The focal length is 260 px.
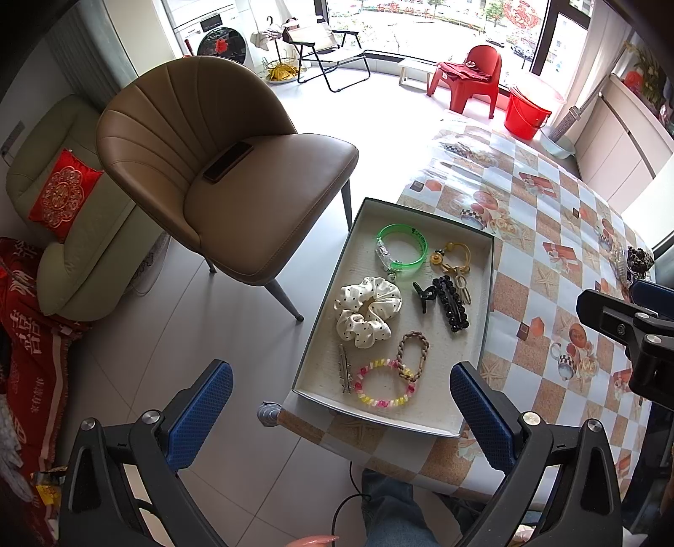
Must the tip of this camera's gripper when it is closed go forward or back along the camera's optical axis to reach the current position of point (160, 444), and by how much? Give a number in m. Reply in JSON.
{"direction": "back", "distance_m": 0.074}

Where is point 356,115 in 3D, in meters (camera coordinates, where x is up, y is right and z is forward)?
(1.087, 0.104, 1.384)

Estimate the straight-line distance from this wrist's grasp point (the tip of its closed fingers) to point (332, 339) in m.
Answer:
0.205

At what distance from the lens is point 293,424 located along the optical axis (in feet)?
0.991

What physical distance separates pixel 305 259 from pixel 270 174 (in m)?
0.459

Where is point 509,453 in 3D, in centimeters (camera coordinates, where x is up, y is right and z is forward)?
(-5.3, 5.4, 5.7)

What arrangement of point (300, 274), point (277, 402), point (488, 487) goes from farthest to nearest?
1. point (300, 274)
2. point (277, 402)
3. point (488, 487)

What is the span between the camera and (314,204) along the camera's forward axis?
588 mm

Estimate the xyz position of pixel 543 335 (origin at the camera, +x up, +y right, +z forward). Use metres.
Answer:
(-0.076, 0.319, 0.313)

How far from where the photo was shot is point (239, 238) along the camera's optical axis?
55.7cm

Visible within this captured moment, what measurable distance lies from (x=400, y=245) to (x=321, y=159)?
1.328 ft

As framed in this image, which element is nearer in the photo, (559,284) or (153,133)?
(559,284)

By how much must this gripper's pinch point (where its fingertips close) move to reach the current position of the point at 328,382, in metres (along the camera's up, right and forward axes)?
(-0.085, -0.015, 0.183)

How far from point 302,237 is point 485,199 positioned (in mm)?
402

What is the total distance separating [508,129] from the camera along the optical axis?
129.6 centimetres

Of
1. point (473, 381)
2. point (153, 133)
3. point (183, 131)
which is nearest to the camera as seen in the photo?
point (473, 381)

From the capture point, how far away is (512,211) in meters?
0.398

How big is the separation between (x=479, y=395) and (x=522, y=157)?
623 mm

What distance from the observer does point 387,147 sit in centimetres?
125.1

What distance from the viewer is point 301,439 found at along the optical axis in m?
0.789

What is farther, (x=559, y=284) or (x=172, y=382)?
(x=172, y=382)

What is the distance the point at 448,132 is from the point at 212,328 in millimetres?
1043

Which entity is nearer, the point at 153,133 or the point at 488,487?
the point at 488,487

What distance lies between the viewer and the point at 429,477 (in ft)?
0.838

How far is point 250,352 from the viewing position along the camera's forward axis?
0.918 metres

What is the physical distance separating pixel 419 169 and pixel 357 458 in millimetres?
486

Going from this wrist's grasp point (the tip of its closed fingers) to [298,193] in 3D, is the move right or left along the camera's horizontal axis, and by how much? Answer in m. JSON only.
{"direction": "left", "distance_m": 0.099}
